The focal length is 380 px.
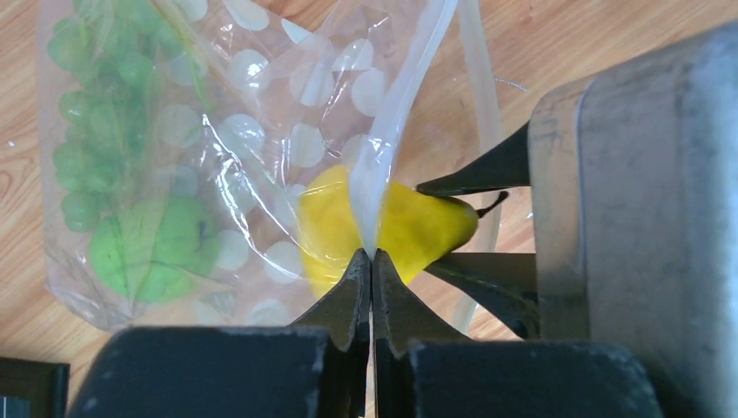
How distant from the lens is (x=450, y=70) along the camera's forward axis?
0.261 metres

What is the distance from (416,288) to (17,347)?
0.299 metres

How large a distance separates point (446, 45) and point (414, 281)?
174 mm

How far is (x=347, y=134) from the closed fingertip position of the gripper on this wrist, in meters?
0.137

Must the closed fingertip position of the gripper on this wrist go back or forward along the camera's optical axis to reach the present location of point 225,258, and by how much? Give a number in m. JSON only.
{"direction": "forward", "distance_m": 0.122}

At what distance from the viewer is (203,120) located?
0.253 m

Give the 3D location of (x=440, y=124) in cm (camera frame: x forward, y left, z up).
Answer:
(26.9, -4.7, 6.3)

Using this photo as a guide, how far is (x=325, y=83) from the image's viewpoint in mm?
255

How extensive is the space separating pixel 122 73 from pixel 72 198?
9.2 centimetres

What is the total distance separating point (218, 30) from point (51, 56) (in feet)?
0.343

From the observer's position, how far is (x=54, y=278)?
10.45 inches

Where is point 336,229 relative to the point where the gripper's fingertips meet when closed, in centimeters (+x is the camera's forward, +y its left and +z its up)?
(1.2, 1.5, 1.0)

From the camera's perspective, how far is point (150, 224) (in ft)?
0.860

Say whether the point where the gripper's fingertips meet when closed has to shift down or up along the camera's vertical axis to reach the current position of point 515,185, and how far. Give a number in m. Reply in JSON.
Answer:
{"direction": "up", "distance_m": 0.026}

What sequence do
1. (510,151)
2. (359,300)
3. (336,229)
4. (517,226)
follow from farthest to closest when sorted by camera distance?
(517,226), (336,229), (510,151), (359,300)

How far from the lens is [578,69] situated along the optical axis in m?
0.270

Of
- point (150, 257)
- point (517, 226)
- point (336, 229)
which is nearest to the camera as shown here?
point (336, 229)

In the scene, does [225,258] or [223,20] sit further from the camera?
[225,258]

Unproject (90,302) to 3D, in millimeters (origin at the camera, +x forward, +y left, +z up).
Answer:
(272, 208, -66)

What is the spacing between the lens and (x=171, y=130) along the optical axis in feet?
0.825

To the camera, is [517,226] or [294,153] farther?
[517,226]

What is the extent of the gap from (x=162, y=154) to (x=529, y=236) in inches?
10.88

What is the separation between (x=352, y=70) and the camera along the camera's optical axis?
0.255 metres

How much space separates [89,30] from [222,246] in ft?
0.522

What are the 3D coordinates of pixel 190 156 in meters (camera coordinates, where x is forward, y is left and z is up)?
(0.257, 0.127, 0.038)

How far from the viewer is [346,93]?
0.258 m

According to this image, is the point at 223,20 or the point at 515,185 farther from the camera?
the point at 223,20
